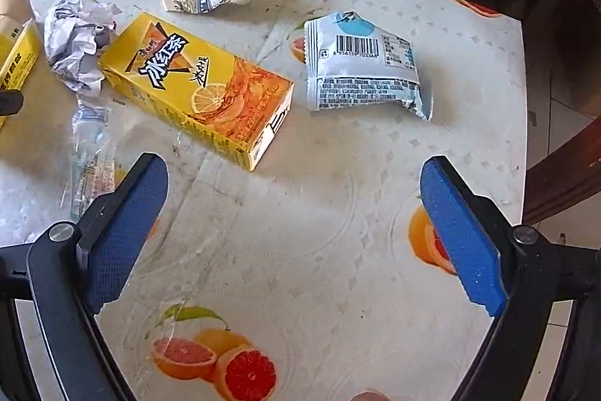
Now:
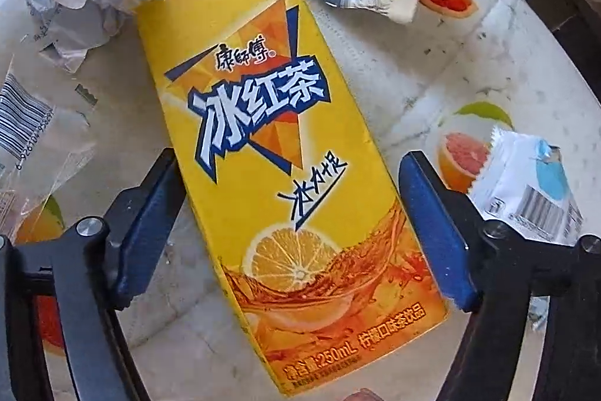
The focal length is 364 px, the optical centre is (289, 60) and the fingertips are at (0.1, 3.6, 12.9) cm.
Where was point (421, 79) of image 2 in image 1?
[268, 23]
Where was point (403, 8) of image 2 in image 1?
out of view
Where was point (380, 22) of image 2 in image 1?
[234, 8]
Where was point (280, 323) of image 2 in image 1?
[221, 121]
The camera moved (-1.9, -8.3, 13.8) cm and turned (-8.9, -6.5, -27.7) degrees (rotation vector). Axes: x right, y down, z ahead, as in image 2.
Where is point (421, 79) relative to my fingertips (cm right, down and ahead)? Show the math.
Match in image 1: (268, 23)
Lens distortion: small
Without the rotation = (268, 23) rotated by (8.9, 6.5, 27.7) degrees = (342, -29)
Parallax in y = -29 - 79 = -108 px
Pixels from centre = -29 - 60 = -89 px
Depth = (focal length · move down - pixels from centre · move ahead) / parallax = (364 · (-8.3) - (-89) · 13.8) / (-108) = (-3021.2 - (-1228.2)) / (-108) = -1793 / (-108) = 16.6 cm
Right of the camera ≈ 6.3 cm
Down from the camera ≈ 0.9 cm
Offset = (right, down, depth) - fingertips = (6.3, 0.9, 16.6) - (0.1, 3.6, 12.9) = (6.2, -2.7, 3.7) cm
Between the fingers? no
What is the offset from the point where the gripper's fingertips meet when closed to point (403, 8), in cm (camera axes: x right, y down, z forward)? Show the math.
Match in image 1: out of view, so can't triangulate
Estimated depth ≈ 14.3 cm
Right of the camera ≈ 4.7 cm
Down from the camera ≈ -2.1 cm
Offset = (right, down, depth) - fingertips = (4.7, -2.1, 14.3) - (0.1, 3.6, 12.9) = (4.6, -5.7, 1.4) cm
Between the fingers? no
